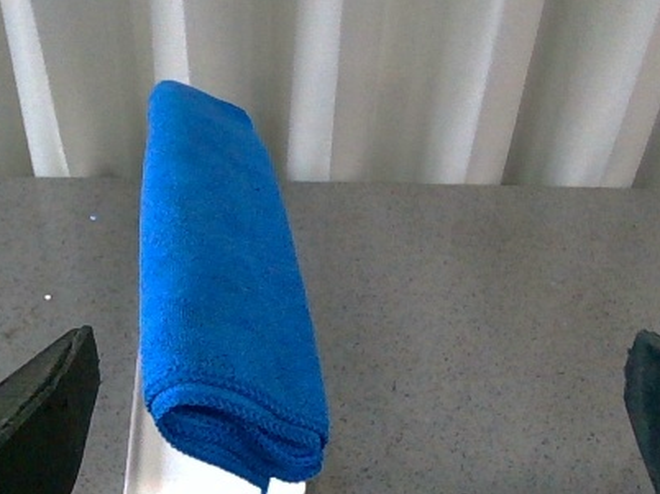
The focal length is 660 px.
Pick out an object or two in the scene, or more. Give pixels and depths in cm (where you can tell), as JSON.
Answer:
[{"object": "towel", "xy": [220, 291]}, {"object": "white tray", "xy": [196, 491], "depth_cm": 38.7}]

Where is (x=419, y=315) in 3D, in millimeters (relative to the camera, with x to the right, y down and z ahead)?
(73, 56, 547)

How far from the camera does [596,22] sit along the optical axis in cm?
66.1

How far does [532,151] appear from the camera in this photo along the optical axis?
2.502ft

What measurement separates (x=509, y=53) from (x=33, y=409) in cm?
64.6

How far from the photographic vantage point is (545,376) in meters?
0.500

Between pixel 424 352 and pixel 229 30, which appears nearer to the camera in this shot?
pixel 424 352

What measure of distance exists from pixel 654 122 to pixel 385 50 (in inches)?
12.53

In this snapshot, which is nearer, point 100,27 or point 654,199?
point 100,27

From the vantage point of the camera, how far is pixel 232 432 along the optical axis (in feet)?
0.807

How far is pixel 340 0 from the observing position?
607 millimetres

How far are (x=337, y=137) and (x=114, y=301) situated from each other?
30.0cm

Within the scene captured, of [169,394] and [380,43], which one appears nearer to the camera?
[169,394]

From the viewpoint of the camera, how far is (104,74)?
0.661 meters

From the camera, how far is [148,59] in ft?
2.173

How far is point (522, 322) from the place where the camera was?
1.806 feet

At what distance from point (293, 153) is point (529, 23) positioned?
0.275 metres

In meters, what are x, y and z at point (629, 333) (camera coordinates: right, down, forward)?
(0.244, 0.071, 0.550)
